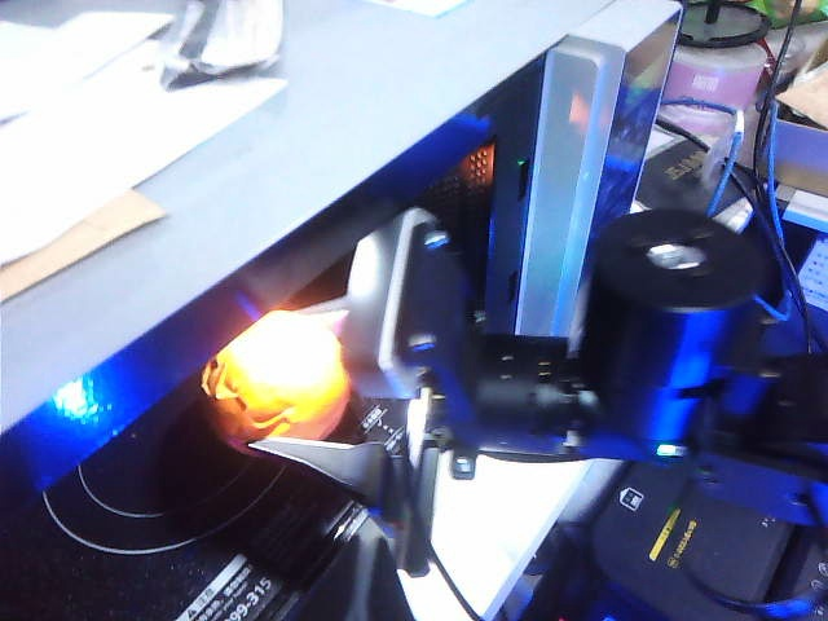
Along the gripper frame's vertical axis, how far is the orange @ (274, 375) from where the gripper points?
Down by 0.09 m
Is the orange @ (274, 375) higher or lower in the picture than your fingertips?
Higher
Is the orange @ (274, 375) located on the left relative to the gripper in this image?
Yes
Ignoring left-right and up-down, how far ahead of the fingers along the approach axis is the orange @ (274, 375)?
0.17 m
